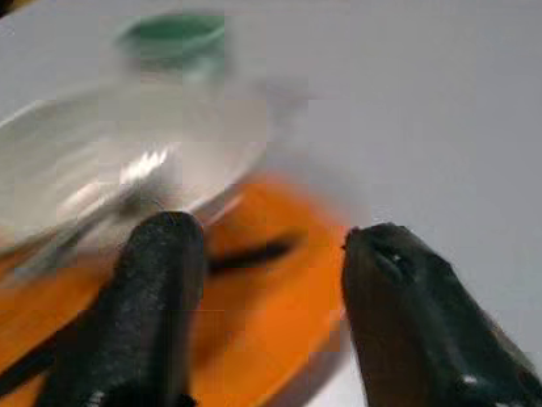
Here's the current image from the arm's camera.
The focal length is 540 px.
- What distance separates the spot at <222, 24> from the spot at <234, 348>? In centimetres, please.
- approx. 22.5 cm
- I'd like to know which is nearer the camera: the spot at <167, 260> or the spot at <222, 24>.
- the spot at <167, 260>
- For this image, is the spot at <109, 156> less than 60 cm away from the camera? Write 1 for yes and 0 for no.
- 1
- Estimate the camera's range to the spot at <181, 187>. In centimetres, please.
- approx. 28.7 cm
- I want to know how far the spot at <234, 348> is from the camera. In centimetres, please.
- approx. 23.3 cm
